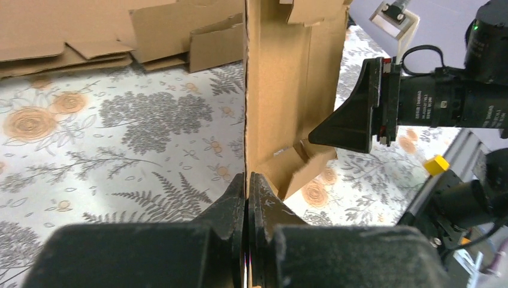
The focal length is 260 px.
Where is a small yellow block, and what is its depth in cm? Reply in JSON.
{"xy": [436, 165], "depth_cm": 45.8}
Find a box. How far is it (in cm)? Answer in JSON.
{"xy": [295, 31], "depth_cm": 25.9}
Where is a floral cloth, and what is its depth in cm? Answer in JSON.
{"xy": [122, 137], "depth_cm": 28.2}
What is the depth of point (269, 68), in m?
0.266
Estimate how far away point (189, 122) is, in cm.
32.5
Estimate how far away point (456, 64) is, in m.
0.588
